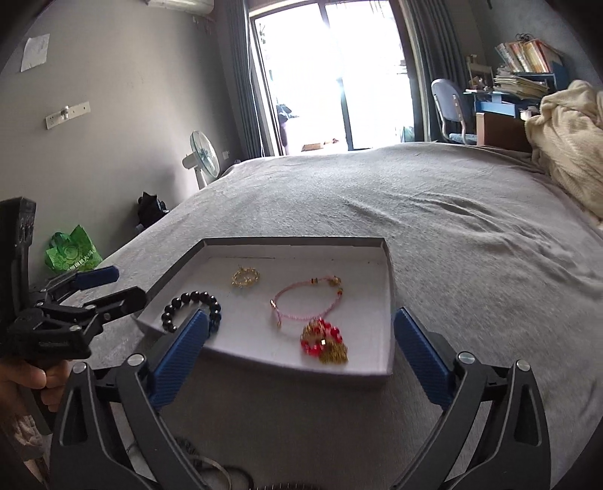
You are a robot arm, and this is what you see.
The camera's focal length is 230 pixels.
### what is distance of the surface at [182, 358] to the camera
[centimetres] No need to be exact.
approximately 8 centimetres

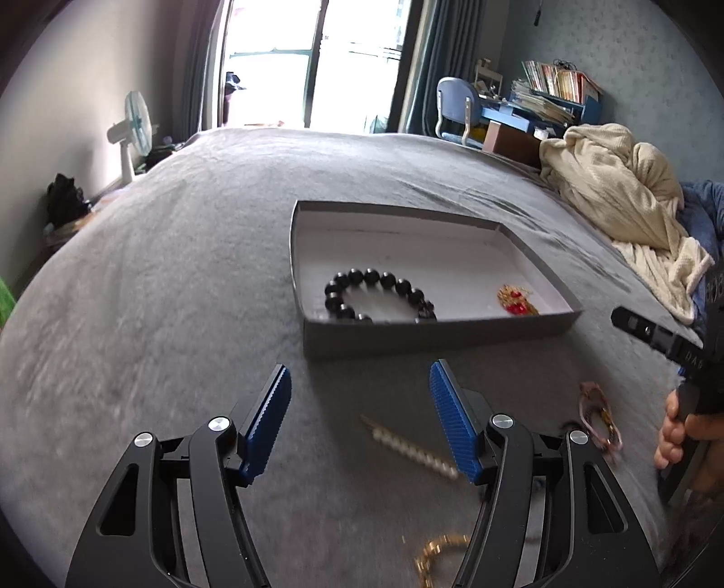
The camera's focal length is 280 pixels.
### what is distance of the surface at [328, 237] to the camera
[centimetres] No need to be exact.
approximately 30 centimetres

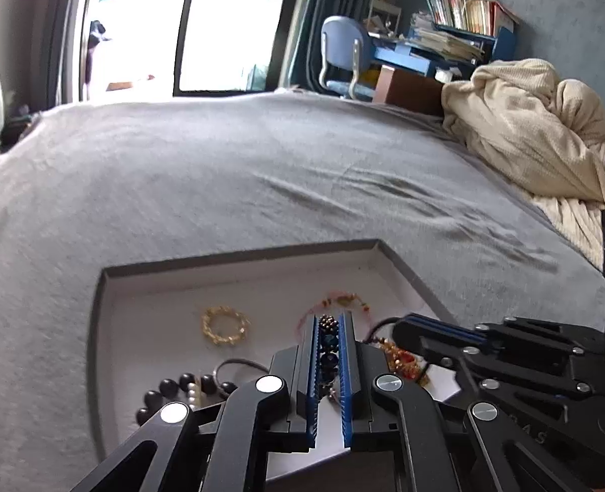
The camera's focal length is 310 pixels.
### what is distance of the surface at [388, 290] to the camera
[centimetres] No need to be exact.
approximately 32 centimetres

